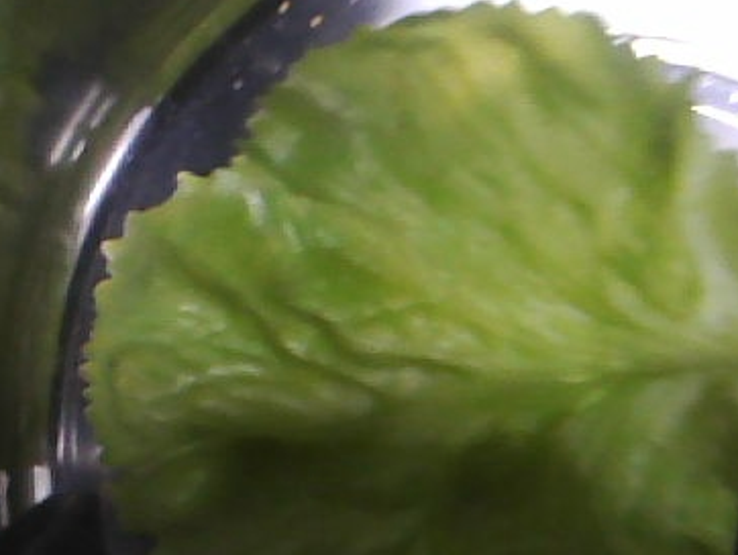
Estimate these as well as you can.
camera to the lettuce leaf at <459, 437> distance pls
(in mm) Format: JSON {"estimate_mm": 126}
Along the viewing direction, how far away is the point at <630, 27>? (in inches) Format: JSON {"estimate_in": 6.2}
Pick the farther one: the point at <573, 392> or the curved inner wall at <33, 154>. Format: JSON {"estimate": "curved inner wall at <33, 154>"}
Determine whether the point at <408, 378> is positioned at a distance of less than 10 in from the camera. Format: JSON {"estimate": true}
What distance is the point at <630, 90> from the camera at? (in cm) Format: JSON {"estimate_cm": 11.8}
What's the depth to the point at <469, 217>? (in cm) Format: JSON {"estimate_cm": 12.1}
